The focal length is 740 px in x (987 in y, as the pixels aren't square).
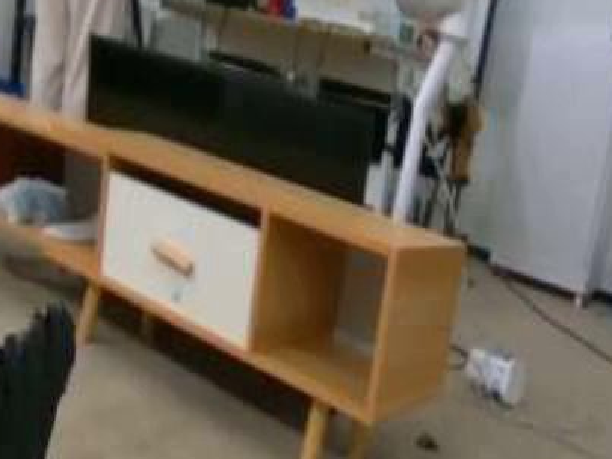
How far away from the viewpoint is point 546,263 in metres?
4.068

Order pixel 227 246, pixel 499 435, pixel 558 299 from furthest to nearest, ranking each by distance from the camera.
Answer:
1. pixel 558 299
2. pixel 499 435
3. pixel 227 246

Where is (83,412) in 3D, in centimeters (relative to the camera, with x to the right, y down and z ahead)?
(-45.8, 28.6, 150.2)

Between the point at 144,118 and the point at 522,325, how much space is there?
179.5 cm

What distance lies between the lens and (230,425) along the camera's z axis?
5.243 feet

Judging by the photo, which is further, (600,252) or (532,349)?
(600,252)

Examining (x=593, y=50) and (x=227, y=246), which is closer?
(x=227, y=246)

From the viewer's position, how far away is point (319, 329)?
5.458ft

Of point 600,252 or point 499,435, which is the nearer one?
point 499,435

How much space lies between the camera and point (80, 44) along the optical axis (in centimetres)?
271.8

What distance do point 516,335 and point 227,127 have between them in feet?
5.015

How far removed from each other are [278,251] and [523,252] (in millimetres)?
2919

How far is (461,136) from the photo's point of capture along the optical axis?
146.22 inches

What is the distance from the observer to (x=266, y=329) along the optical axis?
152.0cm

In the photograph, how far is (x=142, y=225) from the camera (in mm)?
1691

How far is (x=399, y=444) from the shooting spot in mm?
1717

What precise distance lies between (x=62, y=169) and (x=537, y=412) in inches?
58.27

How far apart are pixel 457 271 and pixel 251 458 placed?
0.511 m

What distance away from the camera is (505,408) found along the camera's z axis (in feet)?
6.939

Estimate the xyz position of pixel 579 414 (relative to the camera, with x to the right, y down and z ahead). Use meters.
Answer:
(0.840, 0.427, 2.209)

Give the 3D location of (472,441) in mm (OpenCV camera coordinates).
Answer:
(425, 408, 1840)

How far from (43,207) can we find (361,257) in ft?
2.886

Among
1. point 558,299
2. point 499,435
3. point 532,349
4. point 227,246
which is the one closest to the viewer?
point 227,246
